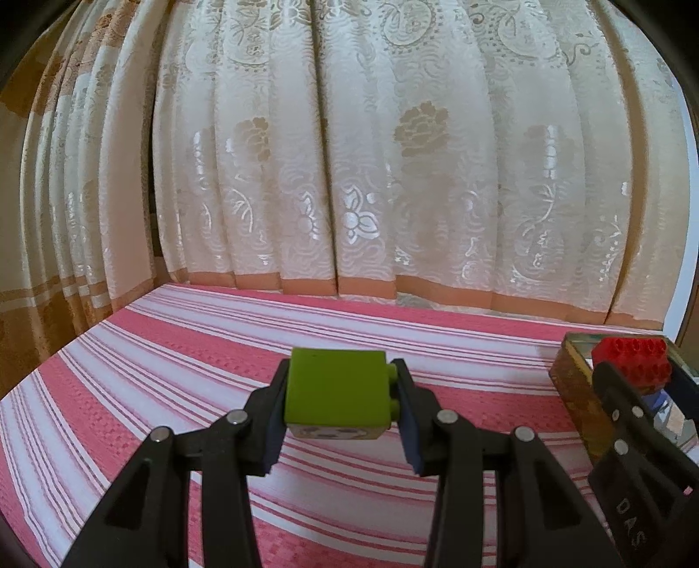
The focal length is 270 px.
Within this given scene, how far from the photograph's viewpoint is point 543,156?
0.833 feet

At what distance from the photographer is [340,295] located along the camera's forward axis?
424 mm

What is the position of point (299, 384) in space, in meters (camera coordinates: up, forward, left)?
(-0.031, 0.094, 0.016)

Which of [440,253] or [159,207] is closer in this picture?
[440,253]

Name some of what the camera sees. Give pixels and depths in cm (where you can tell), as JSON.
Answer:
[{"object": "pink striped cloth", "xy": [184, 362], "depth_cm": 26.6}, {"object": "red brick", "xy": [631, 362]}, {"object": "tin", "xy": [572, 372]}, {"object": "lime green brick", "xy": [336, 386], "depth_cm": 9.3}]

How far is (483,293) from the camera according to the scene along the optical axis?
1.205ft

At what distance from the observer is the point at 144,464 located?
48 millimetres

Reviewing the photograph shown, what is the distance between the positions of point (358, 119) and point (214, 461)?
0.362m

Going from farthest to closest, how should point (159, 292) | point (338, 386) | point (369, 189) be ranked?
1. point (159, 292)
2. point (369, 189)
3. point (338, 386)

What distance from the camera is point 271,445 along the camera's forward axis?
0.238 ft

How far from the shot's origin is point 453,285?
14.76 inches

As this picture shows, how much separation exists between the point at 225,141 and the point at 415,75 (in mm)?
309

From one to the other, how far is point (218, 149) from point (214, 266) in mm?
215

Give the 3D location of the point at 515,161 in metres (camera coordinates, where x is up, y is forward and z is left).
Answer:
(0.194, 0.281, -0.244)

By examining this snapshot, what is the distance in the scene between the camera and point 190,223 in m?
0.422

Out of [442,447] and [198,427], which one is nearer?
[442,447]

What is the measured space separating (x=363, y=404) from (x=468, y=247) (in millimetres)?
323

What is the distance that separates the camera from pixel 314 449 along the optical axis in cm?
17.9
